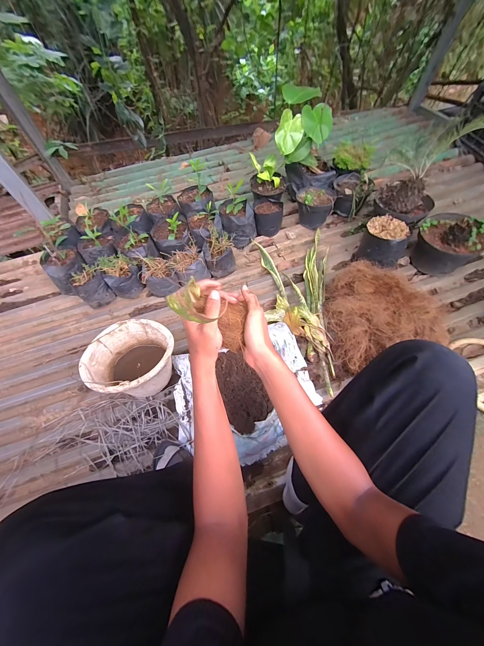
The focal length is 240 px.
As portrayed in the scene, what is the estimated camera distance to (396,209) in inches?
36.76

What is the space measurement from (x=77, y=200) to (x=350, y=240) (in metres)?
1.437

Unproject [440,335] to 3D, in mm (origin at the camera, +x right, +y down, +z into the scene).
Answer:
(595, 38, 721)

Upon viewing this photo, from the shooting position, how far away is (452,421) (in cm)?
31.3

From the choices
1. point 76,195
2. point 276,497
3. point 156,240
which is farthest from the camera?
point 76,195

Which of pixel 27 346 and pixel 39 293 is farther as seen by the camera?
pixel 39 293

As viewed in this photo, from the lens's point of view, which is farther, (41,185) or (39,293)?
(41,185)

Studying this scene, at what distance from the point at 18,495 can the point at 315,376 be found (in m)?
0.916

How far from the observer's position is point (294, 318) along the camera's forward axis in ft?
2.686

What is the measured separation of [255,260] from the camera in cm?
105.1

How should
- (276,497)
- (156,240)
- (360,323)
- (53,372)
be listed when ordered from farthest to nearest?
(156,240)
(53,372)
(360,323)
(276,497)

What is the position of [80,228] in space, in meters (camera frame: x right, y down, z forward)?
(-0.682, -0.400, 1.016)

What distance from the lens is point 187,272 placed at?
0.929m

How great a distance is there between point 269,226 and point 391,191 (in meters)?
0.505

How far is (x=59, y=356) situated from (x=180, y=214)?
718mm

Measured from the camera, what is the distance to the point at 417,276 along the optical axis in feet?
3.010

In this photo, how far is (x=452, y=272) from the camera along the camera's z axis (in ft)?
2.863

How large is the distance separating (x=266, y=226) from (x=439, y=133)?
628 millimetres

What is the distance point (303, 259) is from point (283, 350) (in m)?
0.449

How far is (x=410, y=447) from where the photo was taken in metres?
0.323

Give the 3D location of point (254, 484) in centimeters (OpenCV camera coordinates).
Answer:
(3.4, 42.6, 63.6)

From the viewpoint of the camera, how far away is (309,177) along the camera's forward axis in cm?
110.6
